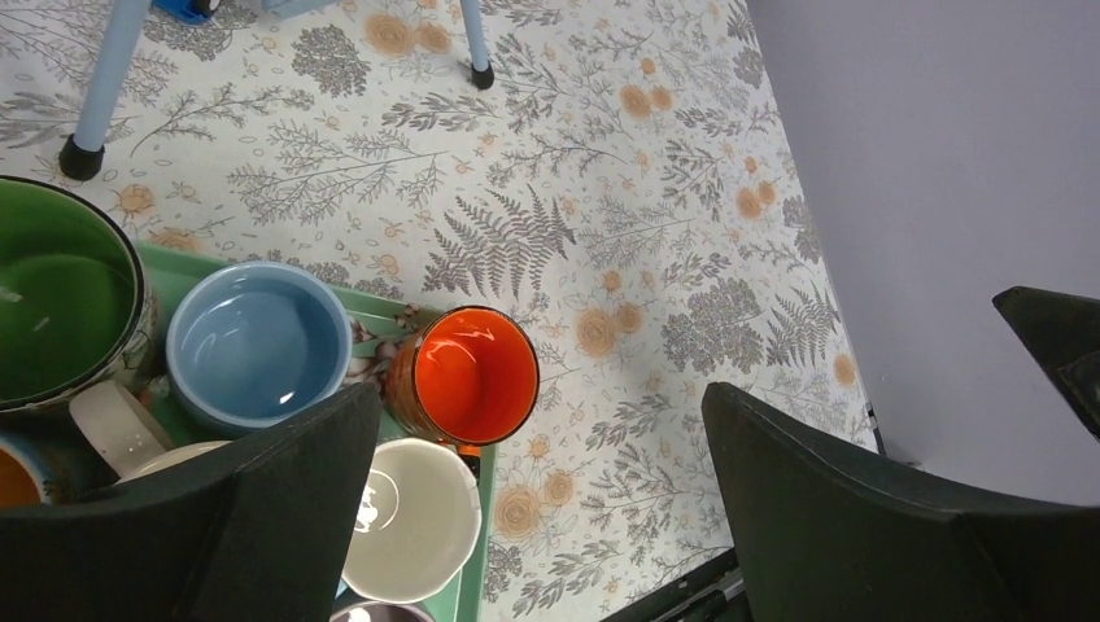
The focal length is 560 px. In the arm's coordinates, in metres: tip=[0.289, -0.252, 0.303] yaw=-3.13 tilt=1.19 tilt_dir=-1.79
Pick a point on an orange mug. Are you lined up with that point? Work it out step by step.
Orange mug: pixel (463, 368)
Spot straight below the gripper: (344, 432)
Gap right in the image ≈ 0.082 m
Gap up in the image ≈ 0.050 m
Image right, in the arm's axes = (cos(yaw), sin(yaw)) = (cos(-3.13), sin(-3.13)) = (-1.000, -0.012)
Image up, in the arm's axes = (-sin(yaw), cos(yaw)) = (0.012, -1.000)
Move = gap right * image right + gap up * image up = 0.082 * (-1.000, -0.012) + 0.050 * (0.012, -1.000) = (-0.081, -0.051) m
New position = tip + move = (0.289, -0.252) + (-0.081, -0.051) = (0.208, -0.303) m
Length of the move = sqrt((-0.081)^2 + (-0.051)^2) = 0.096 m
Lined up (within 0.02 m)? 0.096 >= 0.02, so no
